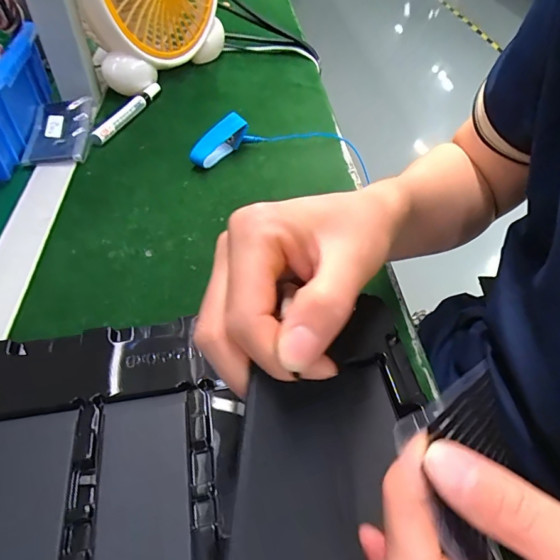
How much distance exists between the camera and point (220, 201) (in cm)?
39.2

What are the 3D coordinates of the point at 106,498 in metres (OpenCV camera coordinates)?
(-0.091, 0.115, 0.216)

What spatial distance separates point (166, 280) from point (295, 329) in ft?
0.674

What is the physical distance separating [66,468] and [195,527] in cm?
7.8

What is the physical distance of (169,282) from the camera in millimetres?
329

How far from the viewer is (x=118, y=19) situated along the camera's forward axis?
18.56 inches

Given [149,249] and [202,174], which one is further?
[202,174]

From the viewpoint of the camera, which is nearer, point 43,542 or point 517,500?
point 517,500

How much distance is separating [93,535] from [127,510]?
0.72 inches

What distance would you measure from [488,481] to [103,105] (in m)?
0.587

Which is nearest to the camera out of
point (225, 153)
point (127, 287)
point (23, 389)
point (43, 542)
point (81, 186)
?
point (43, 542)

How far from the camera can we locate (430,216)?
0.289 meters

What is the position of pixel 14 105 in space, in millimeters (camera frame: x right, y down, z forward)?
(-273, -179, 422)

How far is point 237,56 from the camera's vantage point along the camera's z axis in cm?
63.9

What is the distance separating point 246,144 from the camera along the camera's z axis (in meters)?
0.466

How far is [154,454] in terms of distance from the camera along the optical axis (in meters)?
0.230

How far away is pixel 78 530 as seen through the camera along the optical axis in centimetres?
20.6

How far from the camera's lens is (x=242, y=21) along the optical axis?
0.626 m

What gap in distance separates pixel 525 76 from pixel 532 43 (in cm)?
2.0

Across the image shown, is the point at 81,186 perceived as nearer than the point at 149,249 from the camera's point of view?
No

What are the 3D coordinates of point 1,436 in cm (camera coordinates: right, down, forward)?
(-15.6, 8.8, 23.0)

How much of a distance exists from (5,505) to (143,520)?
7.1 cm

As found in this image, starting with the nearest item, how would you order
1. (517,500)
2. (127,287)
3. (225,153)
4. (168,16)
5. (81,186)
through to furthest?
(517,500), (127,287), (81,186), (225,153), (168,16)
